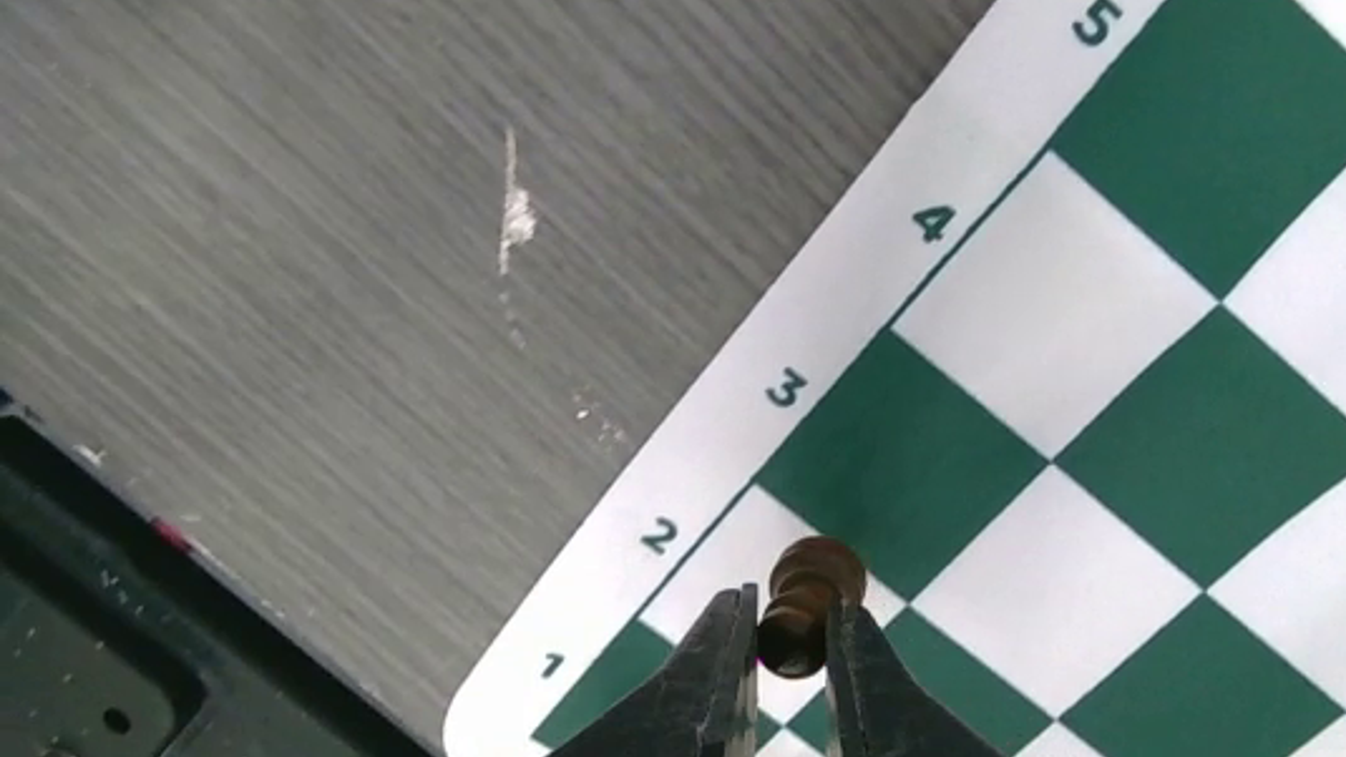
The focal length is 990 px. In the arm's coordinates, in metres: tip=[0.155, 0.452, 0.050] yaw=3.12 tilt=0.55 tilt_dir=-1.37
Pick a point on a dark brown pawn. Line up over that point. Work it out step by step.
Dark brown pawn: pixel (818, 569)
Where the gripper would land: (796, 607)
Error right in the picture ≈ 0.002 m
Error up in the picture ≈ 0.001 m
Picture right, in the arm's axes = (cos(yaw), sin(yaw)) = (cos(3.12), sin(3.12)) = (-1.000, 0.022)
Picture up, in the arm's axes = (-sin(yaw), cos(yaw)) = (-0.022, -1.000)
Move = error right × picture right + error up × picture up = 0.002 × (-1.000, 0.022) + 0.001 × (-0.022, -1.000) = (-0.002, -0.001) m
Goal = tip + move = (0.155, 0.452) + (-0.002, -0.001) = (0.153, 0.451) m
Distance to move = √((-0.002)² + (-0.001)²) = 0.002 m
Lined up before the move (within 0.02 m)? 0.002 < 0.02, so yes
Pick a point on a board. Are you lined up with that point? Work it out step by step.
Board: pixel (1211, 466)
Where the gripper would land: (796, 607)
Error right in the picture ≈ 0.067 m
Error up in the picture ≈ 0.017 m
Picture right, in the arm's axes = (cos(yaw), sin(yaw)) = (cos(3.12), sin(3.12)) = (-1.000, 0.022)
Picture up, in the arm's axes = (-sin(yaw), cos(yaw)) = (-0.022, -1.000)
Move = error right × picture right + error up × picture up = 0.067 × (-1.000, 0.022) + 0.017 × (-0.022, -1.000) = (-0.067, -0.016) m
Goal = tip + move = (0.155, 0.452) + (-0.067, -0.016) = (0.088, 0.436) m
Distance to move = √((-0.067)² + (-0.016)²) = 0.069 m
Lined up (within 0.02 m)? 0.069 ≥ 0.02, so no
